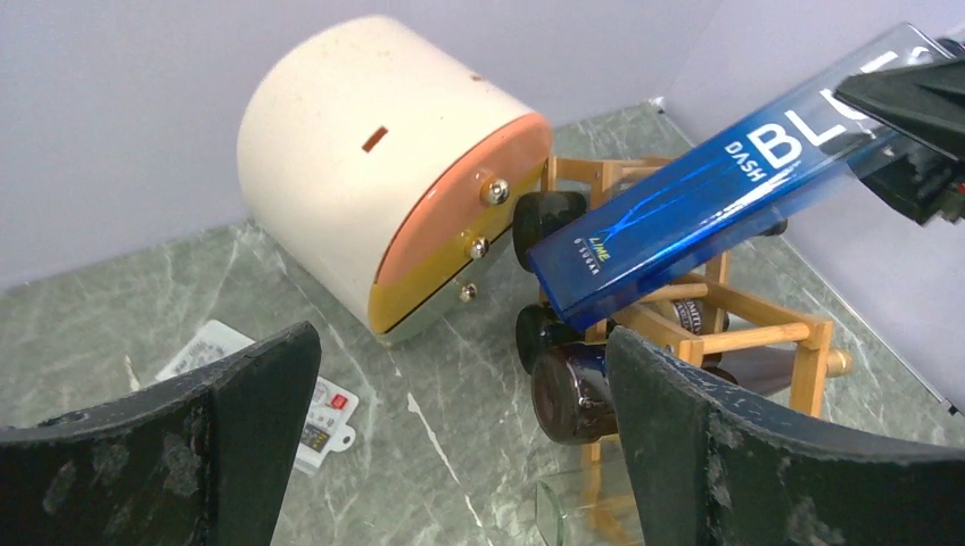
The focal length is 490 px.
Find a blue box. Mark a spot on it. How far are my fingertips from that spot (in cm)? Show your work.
Where the fingertips would meet: pixel (461, 333), depth ~ 14.9 cm
Blue box: pixel (758, 173), depth ~ 30.2 cm
Ahead = object depth - fingertip depth = 30.2 - 14.9 = 15.3 cm
Right of the fingertips ~ 17.8 cm
Down from the fingertips ~ -8.1 cm
Distance = sqrt(ahead**2 + right**2 + down**2) = sqrt(15.3**2 + 17.8**2 + (-8.1)**2) = 24.8 cm
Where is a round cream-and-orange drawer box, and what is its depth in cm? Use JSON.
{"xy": [393, 152], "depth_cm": 33.9}
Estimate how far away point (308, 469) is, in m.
0.440
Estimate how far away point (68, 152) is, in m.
0.413
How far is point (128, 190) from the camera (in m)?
0.467
